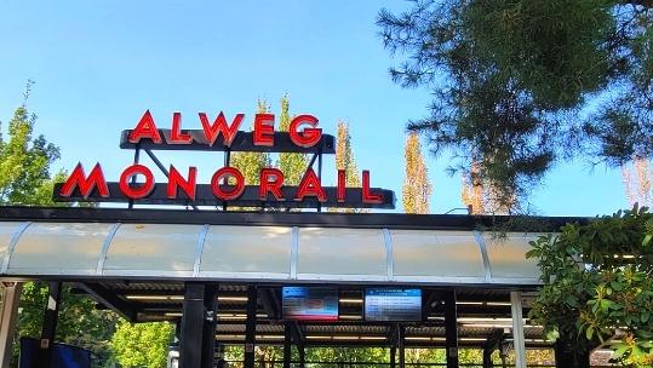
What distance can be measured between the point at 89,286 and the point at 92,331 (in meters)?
16.6

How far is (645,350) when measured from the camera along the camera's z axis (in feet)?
18.5

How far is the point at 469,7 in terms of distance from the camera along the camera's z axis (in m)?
6.24

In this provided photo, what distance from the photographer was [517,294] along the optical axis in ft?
27.5

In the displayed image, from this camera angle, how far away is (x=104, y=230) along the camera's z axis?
8477 mm

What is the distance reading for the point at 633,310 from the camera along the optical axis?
5.90m

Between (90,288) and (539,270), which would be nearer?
(539,270)

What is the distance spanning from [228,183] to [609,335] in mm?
6502

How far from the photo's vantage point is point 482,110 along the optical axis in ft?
23.7

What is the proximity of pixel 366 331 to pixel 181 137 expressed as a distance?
13440 millimetres

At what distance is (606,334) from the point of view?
6404 millimetres

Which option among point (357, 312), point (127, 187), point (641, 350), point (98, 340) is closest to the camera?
point (641, 350)

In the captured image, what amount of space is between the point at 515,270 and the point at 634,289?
2.12 m

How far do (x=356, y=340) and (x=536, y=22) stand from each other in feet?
70.2

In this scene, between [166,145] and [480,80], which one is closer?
[480,80]

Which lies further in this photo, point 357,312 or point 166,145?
point 357,312

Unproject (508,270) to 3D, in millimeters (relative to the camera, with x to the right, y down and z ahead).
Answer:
(2300, 1102, 8082)

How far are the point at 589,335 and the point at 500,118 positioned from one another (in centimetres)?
264

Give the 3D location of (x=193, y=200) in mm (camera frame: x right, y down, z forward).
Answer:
(-2263, 280, 10721)

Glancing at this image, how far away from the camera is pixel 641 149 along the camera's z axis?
24.8ft

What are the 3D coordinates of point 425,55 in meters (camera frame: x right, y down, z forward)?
(1.09, -1.42, 7.11)

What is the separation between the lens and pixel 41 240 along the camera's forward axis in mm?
8205

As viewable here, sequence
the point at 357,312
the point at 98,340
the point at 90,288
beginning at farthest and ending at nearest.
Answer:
the point at 98,340 → the point at 357,312 → the point at 90,288
